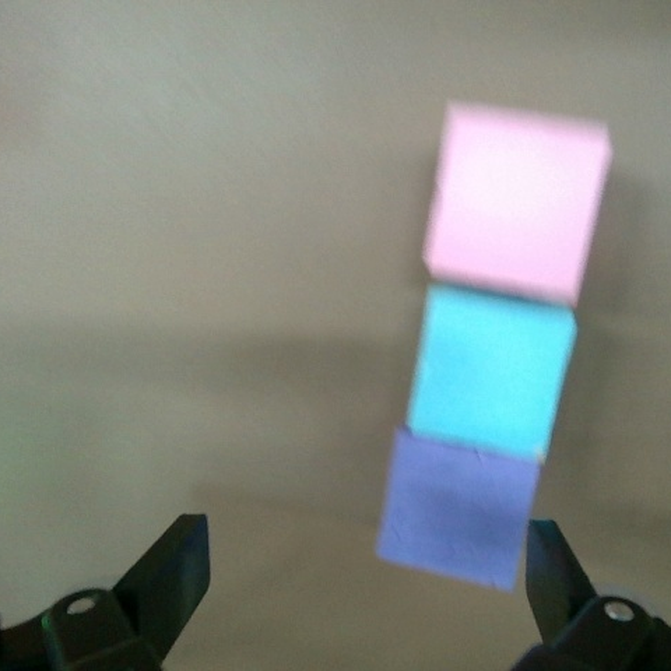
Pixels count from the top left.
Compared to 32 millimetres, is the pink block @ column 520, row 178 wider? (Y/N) Y
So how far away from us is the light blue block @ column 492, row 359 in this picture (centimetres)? About 21.9 centimetres.
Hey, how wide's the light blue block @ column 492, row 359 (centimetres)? It measures about 5.9 centimetres.
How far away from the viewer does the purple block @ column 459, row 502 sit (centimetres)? 23.4 centimetres or so.
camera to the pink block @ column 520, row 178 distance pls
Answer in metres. Maybe 0.197 metres.
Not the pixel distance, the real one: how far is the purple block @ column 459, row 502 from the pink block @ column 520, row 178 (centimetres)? Estimated: 13.5 centimetres.
